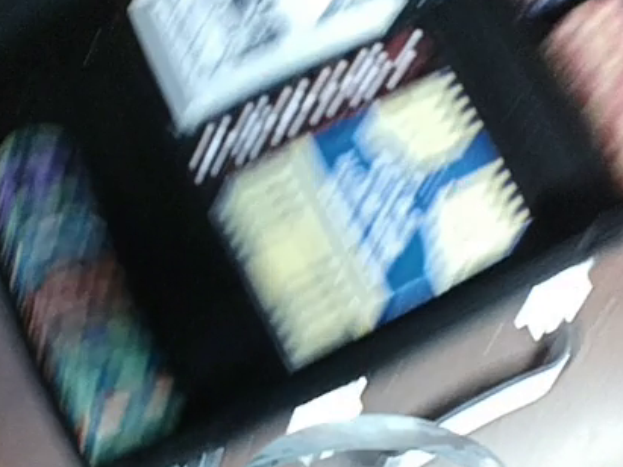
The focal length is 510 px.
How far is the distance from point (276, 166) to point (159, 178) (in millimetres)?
47

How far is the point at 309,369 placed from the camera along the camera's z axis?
17.6cm

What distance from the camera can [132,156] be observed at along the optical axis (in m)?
0.195

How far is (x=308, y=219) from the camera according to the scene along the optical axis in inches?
7.10

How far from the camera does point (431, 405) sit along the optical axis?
0.194 metres

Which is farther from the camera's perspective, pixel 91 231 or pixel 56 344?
pixel 91 231

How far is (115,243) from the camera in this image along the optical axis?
192 millimetres

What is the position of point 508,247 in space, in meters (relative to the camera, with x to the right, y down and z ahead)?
(0.070, 0.004, 0.172)

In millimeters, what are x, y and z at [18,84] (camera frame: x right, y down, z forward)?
(-134, -70, 203)

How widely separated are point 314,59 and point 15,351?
19.1cm

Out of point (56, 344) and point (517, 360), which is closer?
point (56, 344)

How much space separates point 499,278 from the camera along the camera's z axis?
0.171m

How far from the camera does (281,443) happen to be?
8.1cm

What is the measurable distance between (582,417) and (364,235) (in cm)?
12.4

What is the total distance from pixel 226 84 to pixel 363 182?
2.54 inches

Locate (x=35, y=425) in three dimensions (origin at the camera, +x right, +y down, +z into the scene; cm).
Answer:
(-13.7, 8.9, 21.2)

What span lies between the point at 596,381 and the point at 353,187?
0.132m

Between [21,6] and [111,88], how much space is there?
0.211 ft

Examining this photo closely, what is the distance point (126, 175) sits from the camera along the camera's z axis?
19.4 centimetres

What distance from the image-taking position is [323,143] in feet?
0.605
